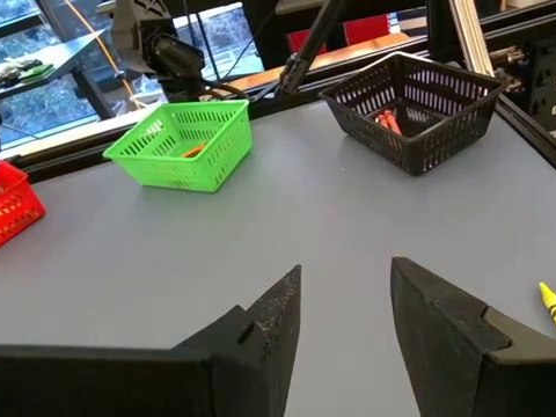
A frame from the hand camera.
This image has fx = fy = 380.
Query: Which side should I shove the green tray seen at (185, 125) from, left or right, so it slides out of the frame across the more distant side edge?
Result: left
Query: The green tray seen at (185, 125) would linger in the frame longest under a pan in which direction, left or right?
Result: left
